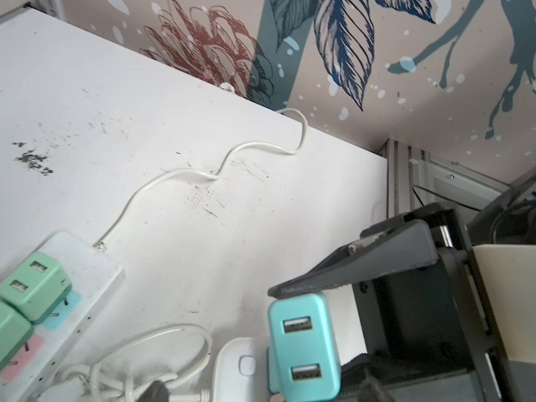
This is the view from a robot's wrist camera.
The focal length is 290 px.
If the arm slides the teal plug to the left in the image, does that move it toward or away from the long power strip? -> toward
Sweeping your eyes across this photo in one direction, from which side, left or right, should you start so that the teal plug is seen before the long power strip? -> right
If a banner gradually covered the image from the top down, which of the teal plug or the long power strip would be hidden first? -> the long power strip
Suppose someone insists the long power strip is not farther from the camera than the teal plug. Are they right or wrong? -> wrong
